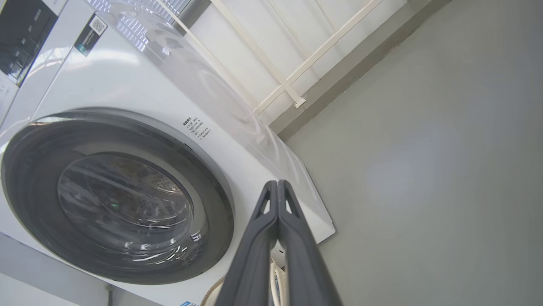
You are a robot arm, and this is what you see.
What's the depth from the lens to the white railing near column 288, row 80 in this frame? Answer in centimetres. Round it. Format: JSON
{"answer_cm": 115}
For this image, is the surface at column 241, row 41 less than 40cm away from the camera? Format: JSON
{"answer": false}
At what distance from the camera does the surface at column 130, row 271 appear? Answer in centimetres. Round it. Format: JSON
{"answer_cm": 52}
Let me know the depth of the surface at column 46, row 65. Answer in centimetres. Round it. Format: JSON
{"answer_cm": 33}
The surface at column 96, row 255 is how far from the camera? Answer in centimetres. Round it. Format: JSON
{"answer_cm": 50}
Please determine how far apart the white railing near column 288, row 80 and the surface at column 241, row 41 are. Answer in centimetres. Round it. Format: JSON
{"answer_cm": 32}
